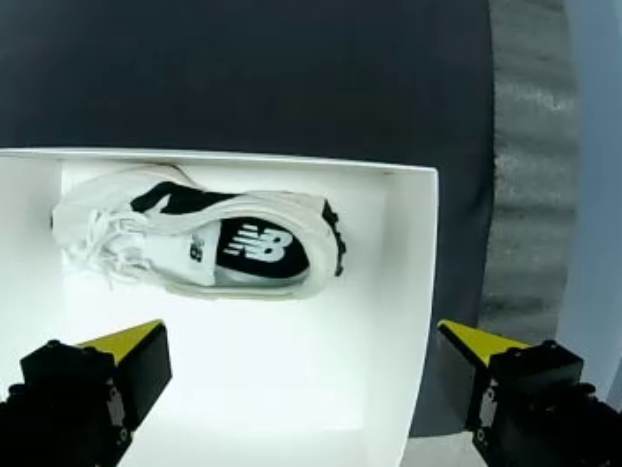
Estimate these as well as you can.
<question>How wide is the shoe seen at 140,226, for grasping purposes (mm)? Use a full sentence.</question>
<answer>A gripper closing on the shoe seen at 140,226 needs an opening of about 89 mm.</answer>
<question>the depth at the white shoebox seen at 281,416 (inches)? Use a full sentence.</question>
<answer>From the viewpoint of this photo, the white shoebox seen at 281,416 is 14.4 in away.</answer>
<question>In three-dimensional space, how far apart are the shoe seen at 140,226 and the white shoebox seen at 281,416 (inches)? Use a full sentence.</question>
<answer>A string stretched from the shoe seen at 140,226 to the white shoebox seen at 281,416 would measure 10.4 in.</answer>
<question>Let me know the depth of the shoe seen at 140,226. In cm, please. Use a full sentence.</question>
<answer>The shoe seen at 140,226 is at a depth of 28.8 cm.</answer>
